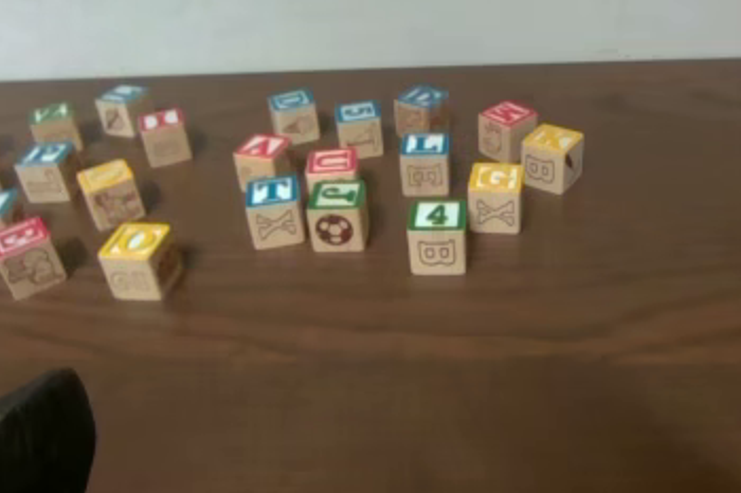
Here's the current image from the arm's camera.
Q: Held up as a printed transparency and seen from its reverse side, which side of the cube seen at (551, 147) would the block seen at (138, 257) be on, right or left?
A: right
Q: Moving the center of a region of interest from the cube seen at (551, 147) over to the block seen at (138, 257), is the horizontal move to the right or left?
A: left
